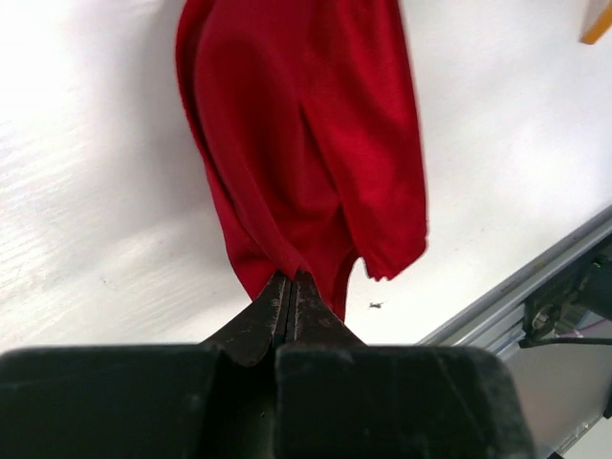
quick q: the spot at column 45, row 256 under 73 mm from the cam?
No.
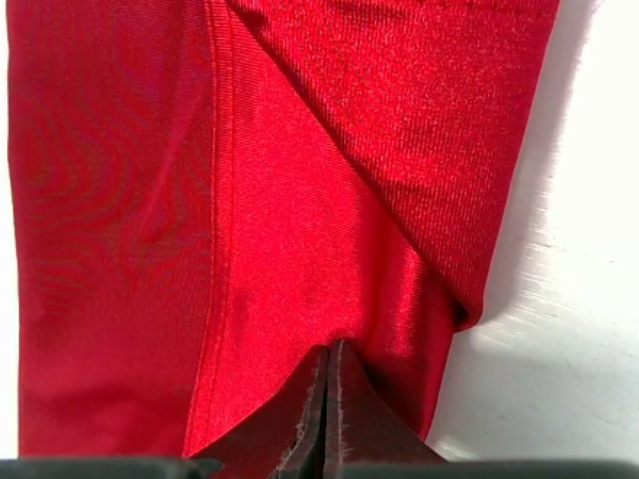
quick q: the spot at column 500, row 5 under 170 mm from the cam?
Yes.
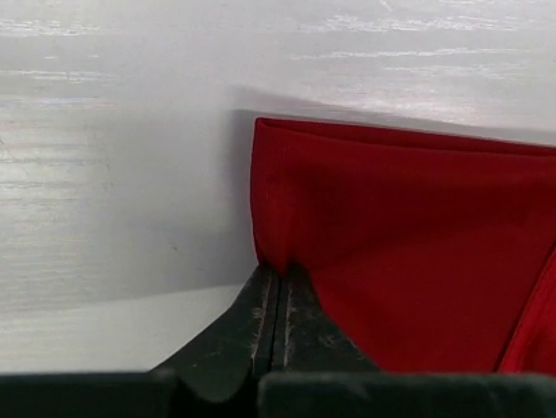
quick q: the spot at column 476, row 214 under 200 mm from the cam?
Yes.
